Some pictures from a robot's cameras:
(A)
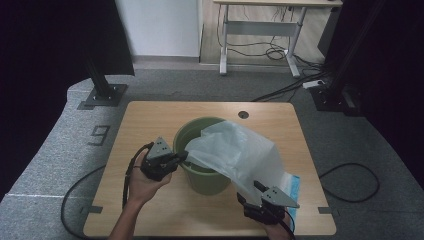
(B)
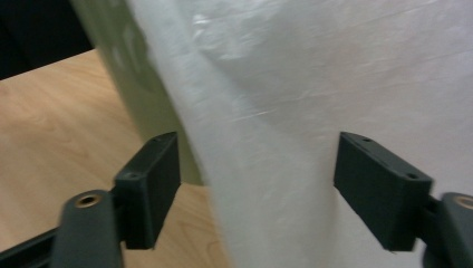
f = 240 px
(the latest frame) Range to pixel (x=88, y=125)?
301 mm

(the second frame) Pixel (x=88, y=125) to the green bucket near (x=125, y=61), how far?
180 mm

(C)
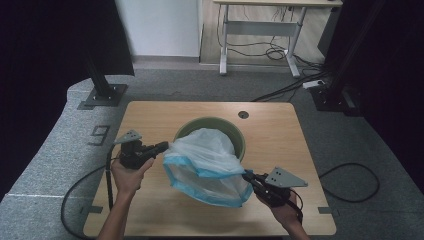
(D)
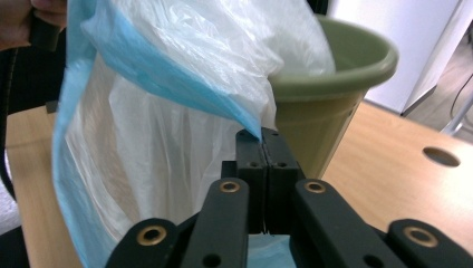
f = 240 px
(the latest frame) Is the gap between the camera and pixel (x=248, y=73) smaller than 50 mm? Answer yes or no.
No

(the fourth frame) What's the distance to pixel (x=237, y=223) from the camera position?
56 mm

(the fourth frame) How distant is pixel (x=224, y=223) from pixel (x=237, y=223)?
3 mm

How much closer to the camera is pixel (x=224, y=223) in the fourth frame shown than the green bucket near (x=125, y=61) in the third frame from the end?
108 mm

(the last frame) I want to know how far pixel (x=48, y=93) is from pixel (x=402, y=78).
1982 mm

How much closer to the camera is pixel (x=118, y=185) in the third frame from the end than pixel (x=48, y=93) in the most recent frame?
980 mm

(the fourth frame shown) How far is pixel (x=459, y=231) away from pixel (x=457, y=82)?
2741 mm

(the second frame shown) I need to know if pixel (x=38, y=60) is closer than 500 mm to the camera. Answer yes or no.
No

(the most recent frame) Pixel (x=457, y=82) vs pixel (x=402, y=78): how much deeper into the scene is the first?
687 mm

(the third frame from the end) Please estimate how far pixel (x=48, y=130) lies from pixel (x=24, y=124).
44 mm

